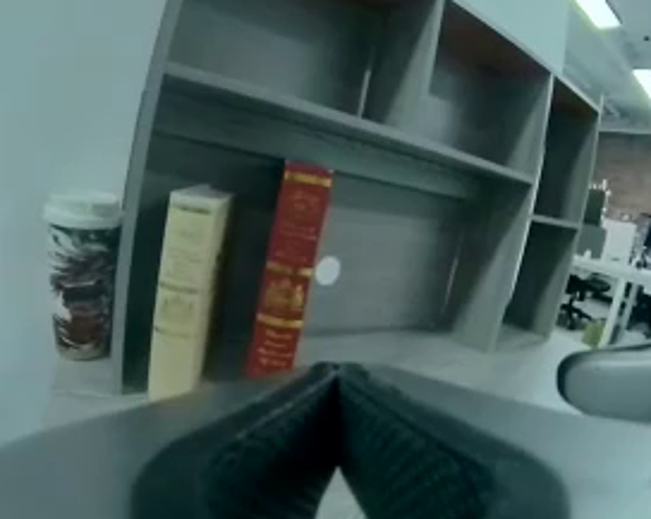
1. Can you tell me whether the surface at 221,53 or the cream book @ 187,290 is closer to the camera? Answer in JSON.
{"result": "cream book @ 187,290"}
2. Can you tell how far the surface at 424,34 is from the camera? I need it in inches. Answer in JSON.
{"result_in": 16.0}
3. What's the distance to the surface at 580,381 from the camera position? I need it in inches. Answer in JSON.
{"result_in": 5.6}
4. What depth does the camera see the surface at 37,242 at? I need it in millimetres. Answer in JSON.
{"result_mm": 375}
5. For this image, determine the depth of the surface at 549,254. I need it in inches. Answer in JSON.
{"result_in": 31.0}
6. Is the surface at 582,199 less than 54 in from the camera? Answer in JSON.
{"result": true}
